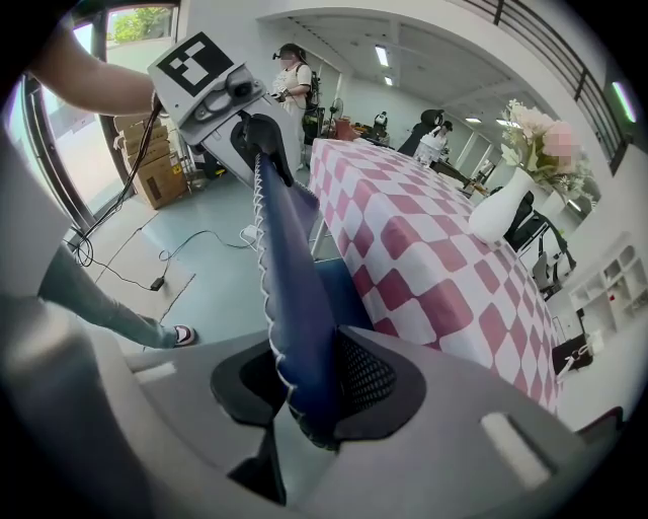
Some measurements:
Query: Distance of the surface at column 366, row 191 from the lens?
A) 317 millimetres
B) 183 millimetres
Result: A) 317 millimetres
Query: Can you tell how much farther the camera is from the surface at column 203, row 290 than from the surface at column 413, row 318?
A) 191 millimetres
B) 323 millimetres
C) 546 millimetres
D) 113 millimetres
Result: C) 546 millimetres
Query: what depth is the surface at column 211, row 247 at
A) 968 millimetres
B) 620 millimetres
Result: A) 968 millimetres
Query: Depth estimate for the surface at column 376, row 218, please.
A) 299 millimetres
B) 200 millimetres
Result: A) 299 millimetres
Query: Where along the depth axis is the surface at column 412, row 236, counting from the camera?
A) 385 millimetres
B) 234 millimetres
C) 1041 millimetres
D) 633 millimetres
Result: B) 234 millimetres
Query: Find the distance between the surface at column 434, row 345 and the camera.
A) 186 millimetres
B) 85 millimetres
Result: A) 186 millimetres
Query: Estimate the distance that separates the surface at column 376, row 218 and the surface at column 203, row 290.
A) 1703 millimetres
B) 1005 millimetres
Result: B) 1005 millimetres
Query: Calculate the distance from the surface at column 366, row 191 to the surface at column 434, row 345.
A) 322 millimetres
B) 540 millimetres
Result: A) 322 millimetres
